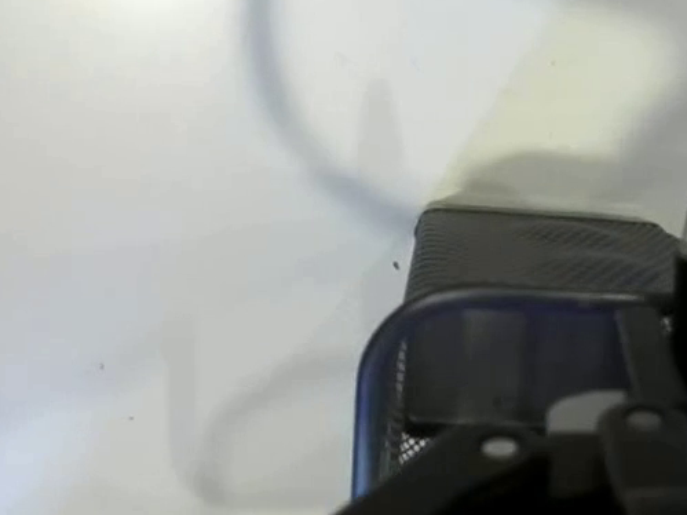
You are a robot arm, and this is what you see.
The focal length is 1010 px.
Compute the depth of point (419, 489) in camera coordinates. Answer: ~113 mm
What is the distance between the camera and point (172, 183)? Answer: ~275 mm
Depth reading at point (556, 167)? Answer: ~271 mm
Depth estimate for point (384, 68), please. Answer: ~264 mm
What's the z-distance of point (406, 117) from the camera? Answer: ~268 mm
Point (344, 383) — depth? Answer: ~293 mm
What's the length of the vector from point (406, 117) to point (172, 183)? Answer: ~63 mm
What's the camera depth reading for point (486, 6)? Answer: ~258 mm
